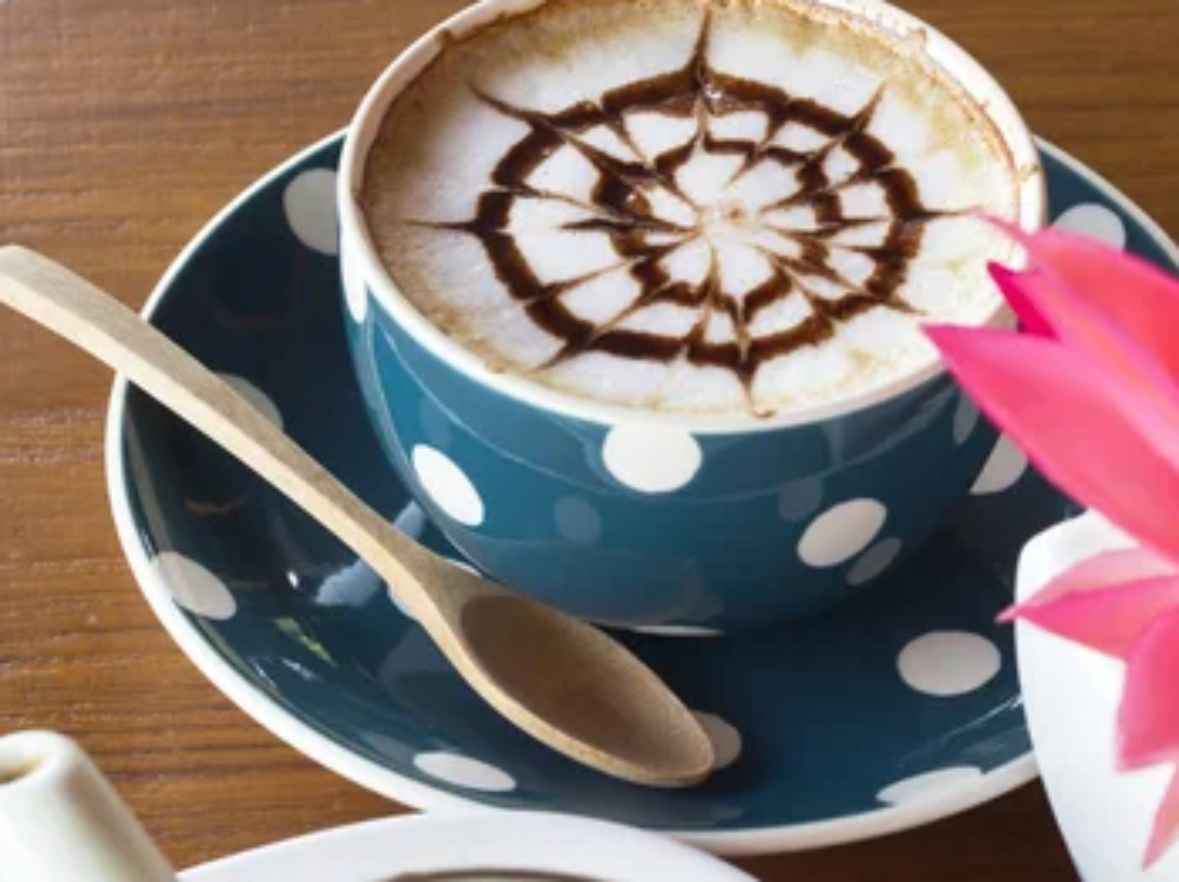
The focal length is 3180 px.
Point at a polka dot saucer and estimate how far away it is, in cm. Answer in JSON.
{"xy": [412, 715], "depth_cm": 44.7}
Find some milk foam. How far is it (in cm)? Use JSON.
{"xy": [692, 200], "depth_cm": 47.2}
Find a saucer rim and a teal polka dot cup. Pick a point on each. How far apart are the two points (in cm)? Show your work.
Saucer rim: at (436, 796), depth ≈ 42.2 cm
Teal polka dot cup: at (668, 466), depth ≈ 43.0 cm
Difference in the image plane ≈ 5.3 cm
Depth difference = 43.0 - 42.2 = 0.8 cm
Straight-line distance = √(difference in the image plane² + depth difference²) = √(5.3² + 0.8²) = 5.4 cm
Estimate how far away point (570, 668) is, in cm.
45.3
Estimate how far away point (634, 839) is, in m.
0.417
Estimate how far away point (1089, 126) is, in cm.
55.5
